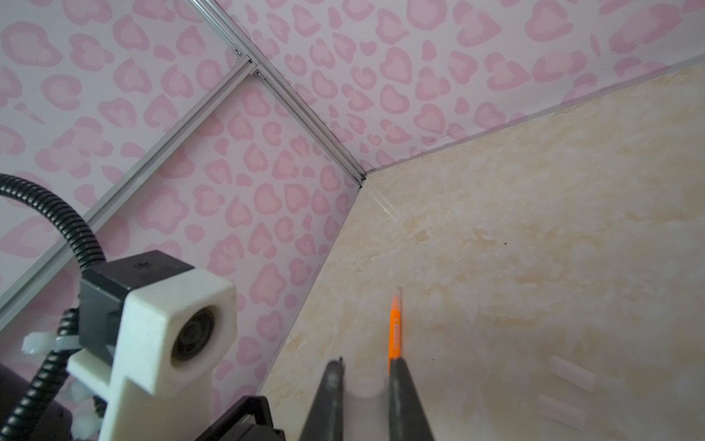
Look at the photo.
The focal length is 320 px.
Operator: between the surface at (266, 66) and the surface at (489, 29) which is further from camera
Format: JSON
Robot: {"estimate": "surface at (266, 66)"}
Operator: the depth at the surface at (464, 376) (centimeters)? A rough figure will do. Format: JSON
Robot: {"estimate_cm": 37}
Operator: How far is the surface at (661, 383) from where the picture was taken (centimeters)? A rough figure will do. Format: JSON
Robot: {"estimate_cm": 25}
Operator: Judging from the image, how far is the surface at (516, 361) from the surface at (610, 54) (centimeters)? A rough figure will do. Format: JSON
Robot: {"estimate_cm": 44}
